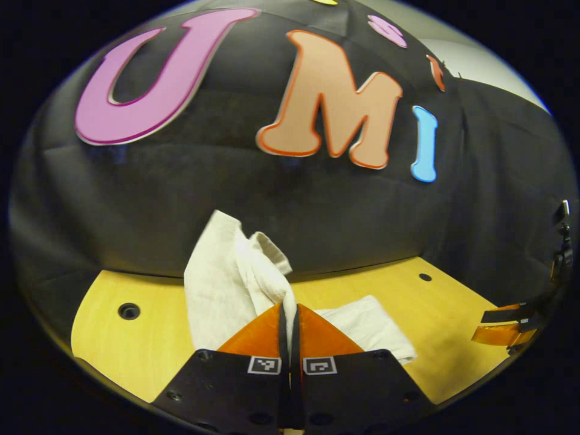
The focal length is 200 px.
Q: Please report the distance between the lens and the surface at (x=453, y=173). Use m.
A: 0.461
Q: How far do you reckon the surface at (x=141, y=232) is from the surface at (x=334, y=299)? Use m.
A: 0.411
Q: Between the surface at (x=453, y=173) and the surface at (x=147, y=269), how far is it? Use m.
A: 0.901
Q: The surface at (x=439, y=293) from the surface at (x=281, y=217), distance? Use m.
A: 0.505
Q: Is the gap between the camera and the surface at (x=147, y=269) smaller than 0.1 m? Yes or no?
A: no
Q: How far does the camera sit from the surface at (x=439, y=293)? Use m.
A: 0.384
